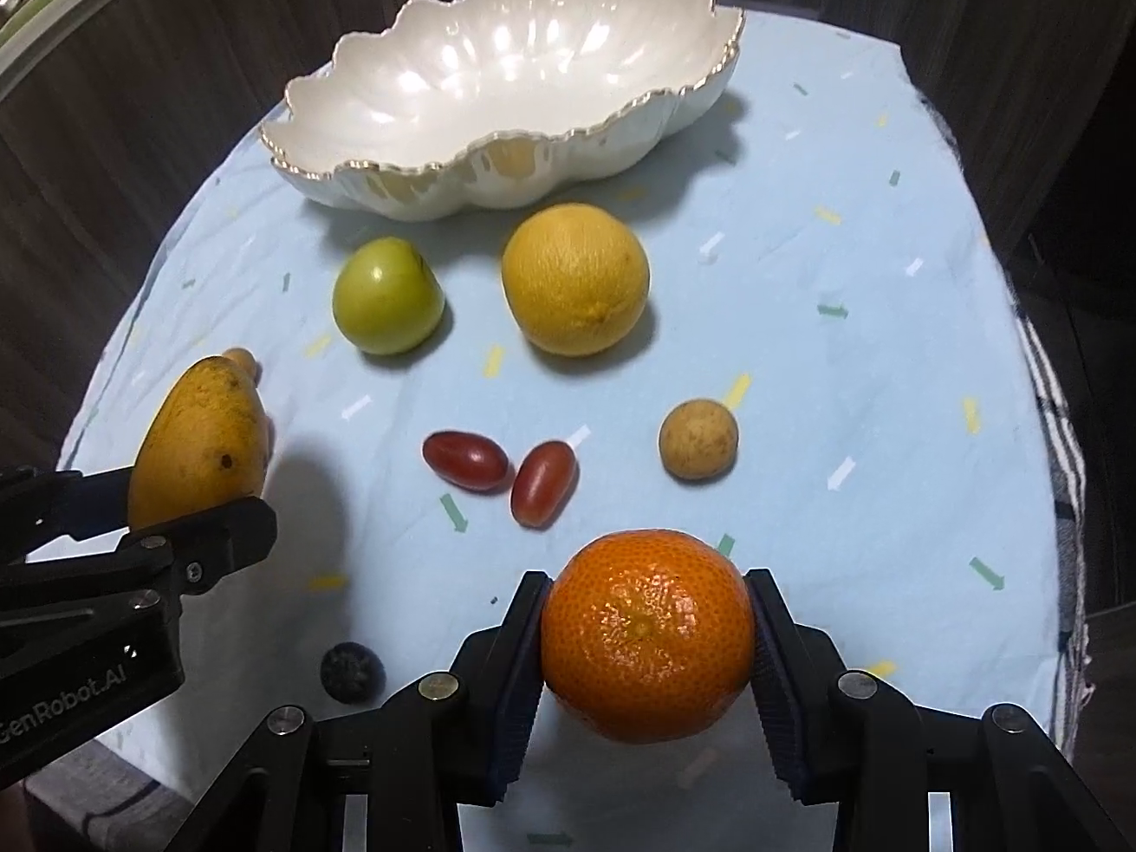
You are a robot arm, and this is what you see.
From the camera's view, to catch the yellow lemon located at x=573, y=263 before it topples sideways into the blueberry, put the support on its left or right side?
left
If the photo were mistakenly rotated 180 degrees and then flipped top-to-bottom, which side of centre would the mango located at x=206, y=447 be on, right or left?
right
If this photo were rotated 180 degrees, which side would the mango be on, right or left?
right
Is a rightward sweep from the image centre the one that risks meeting the green round fruit located at x=389, y=302?
no
Which side of the yellow lemon is the inner side, facing the blueberry, in the image, left or right?
left
Suppose one were moved onto the camera's line of sight to the other, both keeping their distances. Which of the yellow lemon or the mango would do the blocking?
the mango
